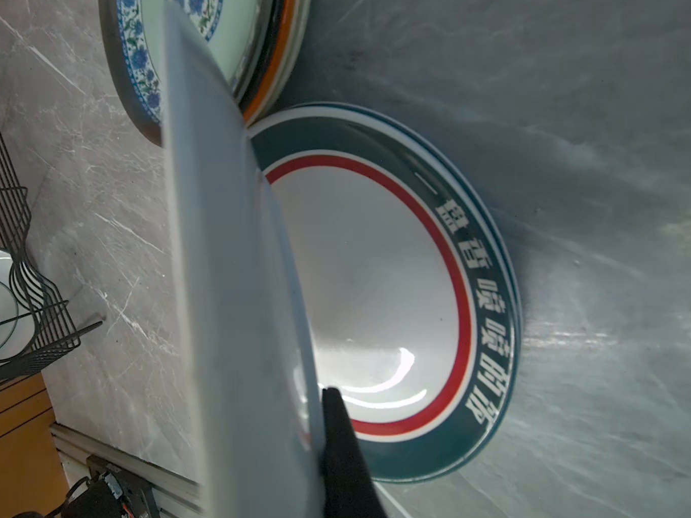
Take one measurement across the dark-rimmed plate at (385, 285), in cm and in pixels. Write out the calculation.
Physical size: about 14.7 cm
Opposite edges: (353, 105), (458, 468)
Size in the image = sqrt((458 - 353)^2 + (468 - 105)^2) = 378 px
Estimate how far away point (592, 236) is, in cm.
12.3
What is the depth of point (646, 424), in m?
0.124
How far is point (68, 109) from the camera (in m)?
0.356
